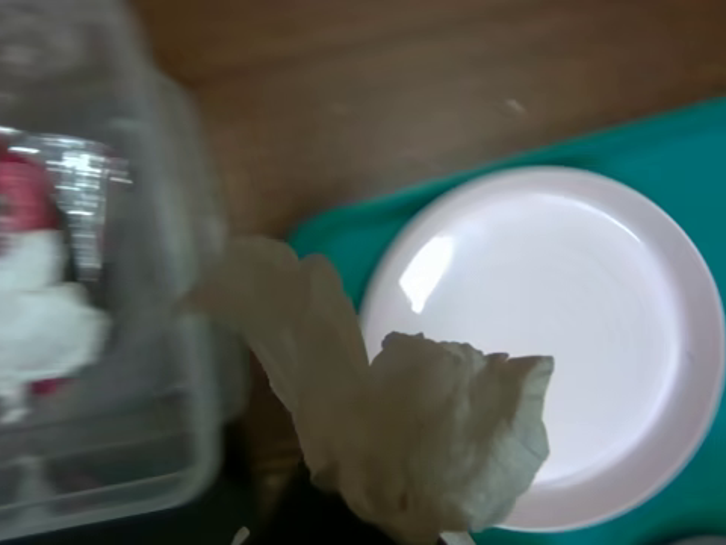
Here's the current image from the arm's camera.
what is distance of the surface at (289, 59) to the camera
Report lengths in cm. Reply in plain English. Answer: From the lens, the surface at (289, 59) is about 26.1 centimeters away.
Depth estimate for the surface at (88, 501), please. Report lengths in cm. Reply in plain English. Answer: Measured from the camera, the surface at (88, 501) is 17.5 centimeters away.
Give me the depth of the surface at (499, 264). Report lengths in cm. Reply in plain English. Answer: In camera coordinates, the surface at (499, 264) has a depth of 26.4 centimeters.
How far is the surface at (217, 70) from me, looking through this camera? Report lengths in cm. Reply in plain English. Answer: As far as I can tell, the surface at (217, 70) is 26.0 centimeters from the camera.
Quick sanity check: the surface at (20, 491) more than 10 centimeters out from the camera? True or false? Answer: True.
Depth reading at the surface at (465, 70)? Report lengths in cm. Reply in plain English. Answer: The surface at (465, 70) sits 26.5 centimeters from the camera.
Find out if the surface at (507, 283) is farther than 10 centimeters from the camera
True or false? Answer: True.
